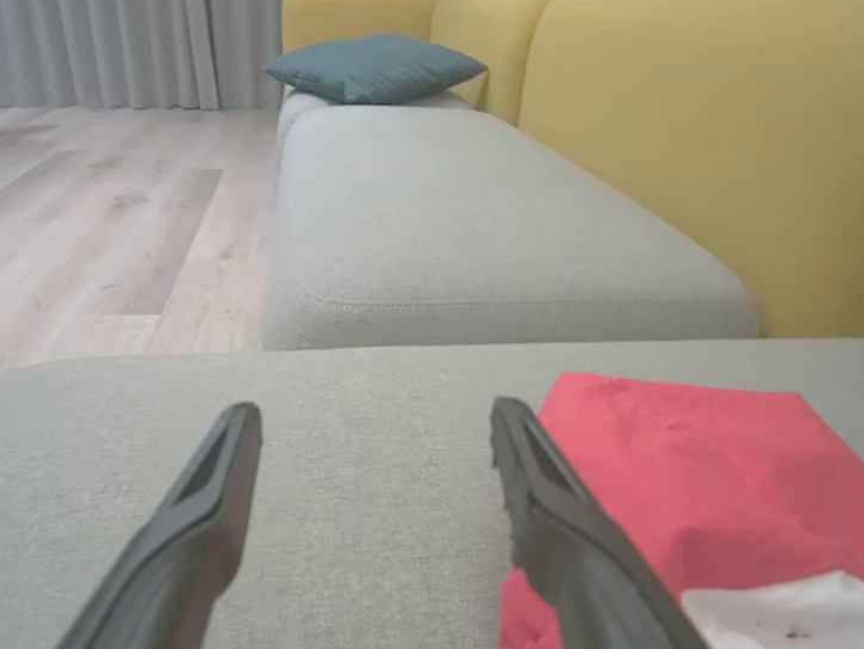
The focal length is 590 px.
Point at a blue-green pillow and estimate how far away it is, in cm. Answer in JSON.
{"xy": [375, 70], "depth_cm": 154.3}
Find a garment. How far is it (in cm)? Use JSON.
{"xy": [822, 592], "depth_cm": 17.8}
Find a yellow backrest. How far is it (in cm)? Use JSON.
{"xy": [859, 115], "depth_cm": 57.6}
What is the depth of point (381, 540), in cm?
27.9
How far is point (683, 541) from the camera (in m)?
0.176
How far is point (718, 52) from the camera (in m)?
0.783
